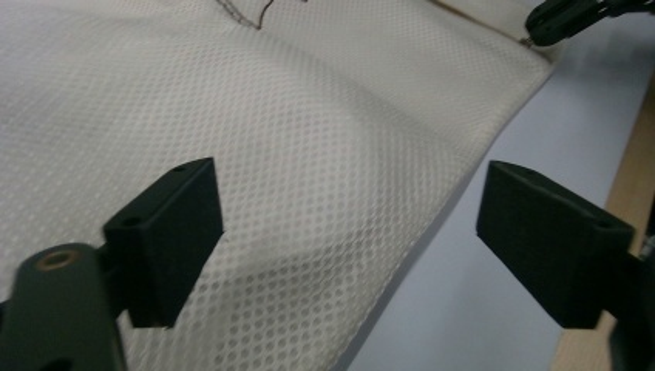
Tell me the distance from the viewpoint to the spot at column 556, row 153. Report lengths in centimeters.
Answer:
20.6 cm
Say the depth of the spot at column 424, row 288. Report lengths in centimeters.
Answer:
15.0 cm
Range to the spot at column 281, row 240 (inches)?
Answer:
5.2 in
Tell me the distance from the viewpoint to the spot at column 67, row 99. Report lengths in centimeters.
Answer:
15.5 cm
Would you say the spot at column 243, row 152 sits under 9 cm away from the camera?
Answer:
no
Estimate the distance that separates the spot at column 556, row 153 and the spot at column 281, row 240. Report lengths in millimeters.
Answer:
181 mm
